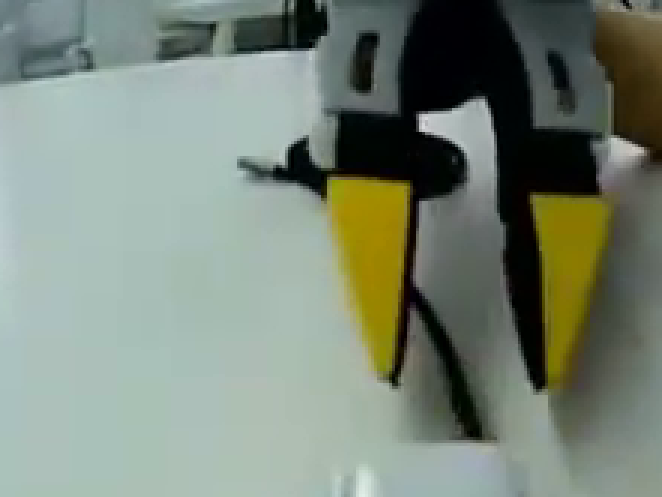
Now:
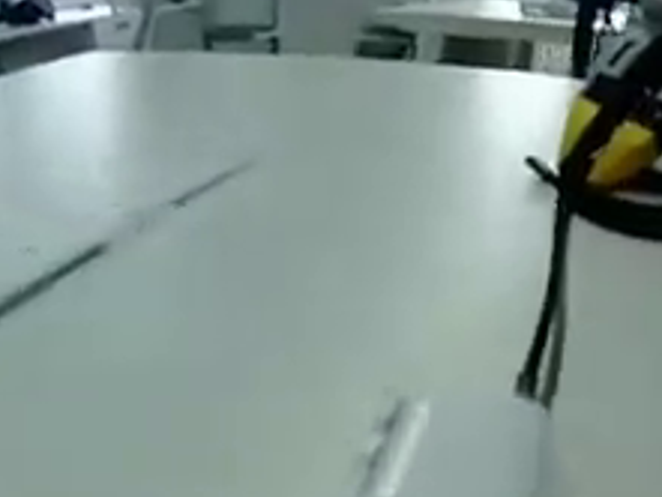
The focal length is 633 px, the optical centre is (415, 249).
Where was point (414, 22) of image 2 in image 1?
[214, 11]
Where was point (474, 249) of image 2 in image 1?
out of view
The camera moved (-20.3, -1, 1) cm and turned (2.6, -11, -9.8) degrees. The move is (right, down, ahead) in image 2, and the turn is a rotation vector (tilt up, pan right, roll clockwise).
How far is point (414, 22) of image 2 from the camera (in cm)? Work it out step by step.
In image 1: (214, 11)
Lens distortion: too large to triangulate
Depth by eye ≈ 219.4 cm
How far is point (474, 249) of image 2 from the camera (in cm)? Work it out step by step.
In image 1: out of view, so can't triangulate
Depth by eye ≈ 28.6 cm
